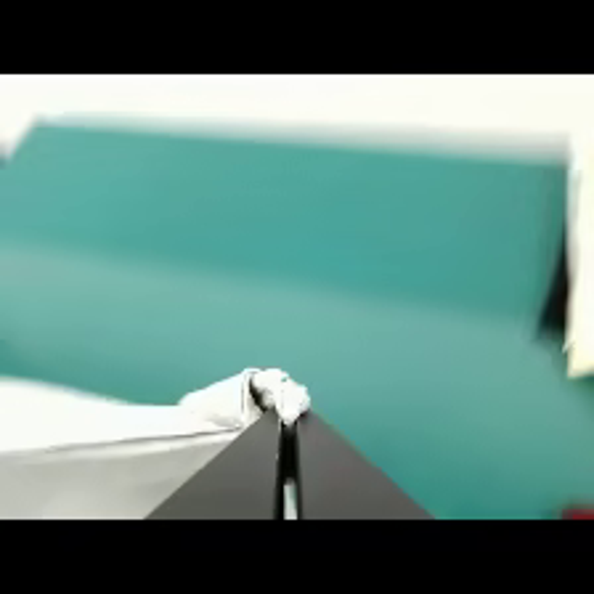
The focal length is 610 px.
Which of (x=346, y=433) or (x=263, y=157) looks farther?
(x=263, y=157)

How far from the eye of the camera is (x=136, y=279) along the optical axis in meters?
0.866

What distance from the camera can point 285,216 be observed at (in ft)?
2.963

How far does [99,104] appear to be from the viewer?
1.063 m

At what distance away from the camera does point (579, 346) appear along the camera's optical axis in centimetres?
68.5

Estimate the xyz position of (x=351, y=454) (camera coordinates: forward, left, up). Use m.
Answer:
(0.130, -0.020, -0.027)

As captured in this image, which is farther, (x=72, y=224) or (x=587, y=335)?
(x=72, y=224)

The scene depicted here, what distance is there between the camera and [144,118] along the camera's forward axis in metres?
1.067

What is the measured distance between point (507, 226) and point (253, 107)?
440 mm

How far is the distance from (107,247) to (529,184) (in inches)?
24.67

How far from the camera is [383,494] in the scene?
0.111 meters

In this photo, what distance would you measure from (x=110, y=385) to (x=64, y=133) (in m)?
0.573

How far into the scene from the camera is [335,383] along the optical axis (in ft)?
2.415

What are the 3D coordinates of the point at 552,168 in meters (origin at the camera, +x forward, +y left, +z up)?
(0.896, -0.433, 0.238)

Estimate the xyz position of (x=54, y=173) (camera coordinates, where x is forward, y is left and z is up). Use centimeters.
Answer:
(104.3, 34.9, 26.8)

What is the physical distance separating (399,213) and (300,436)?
2.610ft

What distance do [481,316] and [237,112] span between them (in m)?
0.528

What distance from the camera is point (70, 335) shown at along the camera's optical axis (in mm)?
824

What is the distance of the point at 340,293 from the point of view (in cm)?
81.5

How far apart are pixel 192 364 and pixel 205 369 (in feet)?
0.064

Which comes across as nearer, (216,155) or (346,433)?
(346,433)
